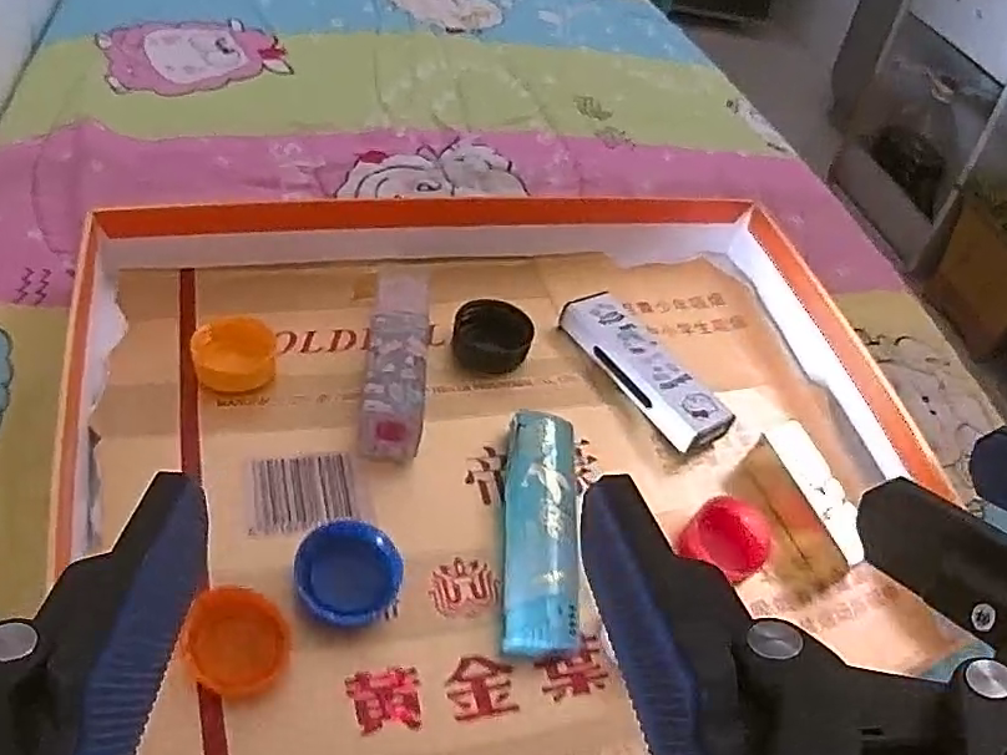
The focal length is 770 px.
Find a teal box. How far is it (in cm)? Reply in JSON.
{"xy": [540, 532], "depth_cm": 22.1}
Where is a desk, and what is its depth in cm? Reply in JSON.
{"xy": [365, 59], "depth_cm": 47.0}
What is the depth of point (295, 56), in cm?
46.2
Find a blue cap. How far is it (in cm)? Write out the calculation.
Position in the image: (347, 569)
Edge pixels: (293, 569), (403, 581)
Span in pixels = √((403 - 293)² + (581 - 569)²) = 111 px
Physical span ≈ 3.1 cm
Depth = focal length × physical span / span in pixels = 770 × 3.1 / 111 = 21.5 cm
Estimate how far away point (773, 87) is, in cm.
185.9
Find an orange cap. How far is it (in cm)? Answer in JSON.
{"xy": [234, 641], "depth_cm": 19.1}
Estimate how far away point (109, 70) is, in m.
0.425
